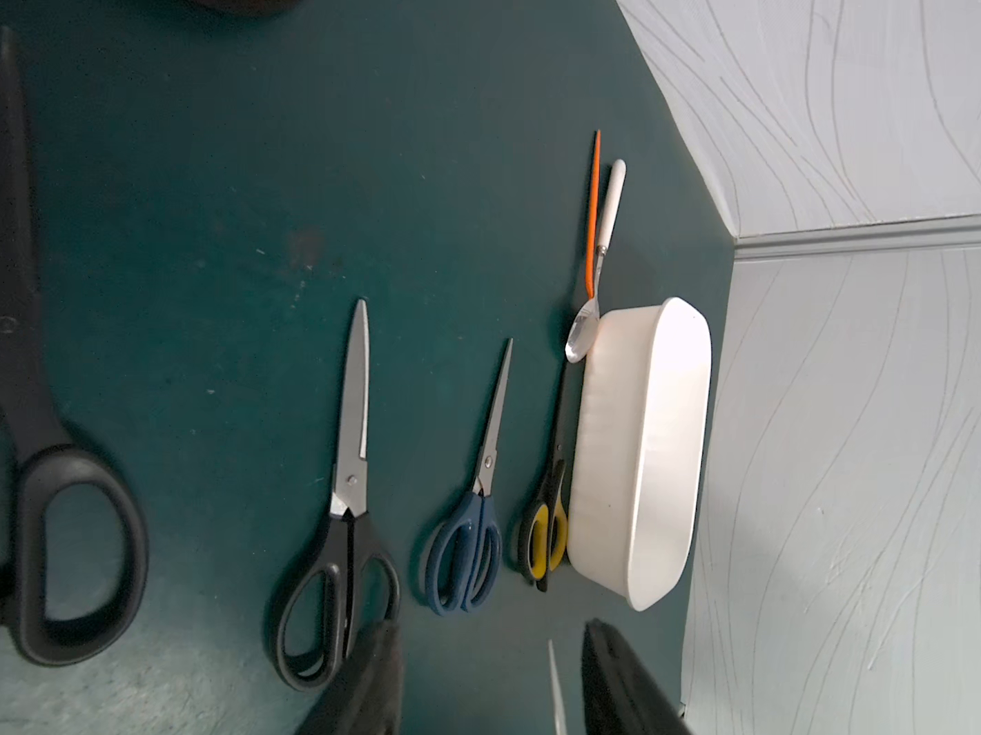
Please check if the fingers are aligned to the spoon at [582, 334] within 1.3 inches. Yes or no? no
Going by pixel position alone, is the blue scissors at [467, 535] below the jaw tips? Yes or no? no
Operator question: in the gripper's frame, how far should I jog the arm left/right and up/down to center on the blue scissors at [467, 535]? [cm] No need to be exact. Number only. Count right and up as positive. [-2, -12]
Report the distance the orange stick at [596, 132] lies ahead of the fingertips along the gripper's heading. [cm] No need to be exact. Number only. 37
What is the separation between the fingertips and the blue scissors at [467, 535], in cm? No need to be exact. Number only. 19
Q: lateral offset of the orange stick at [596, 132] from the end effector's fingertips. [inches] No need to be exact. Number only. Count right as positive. +3
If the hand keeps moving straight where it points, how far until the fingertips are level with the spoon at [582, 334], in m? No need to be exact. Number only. 0.29
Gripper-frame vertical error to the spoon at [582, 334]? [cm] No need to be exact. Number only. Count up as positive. -4
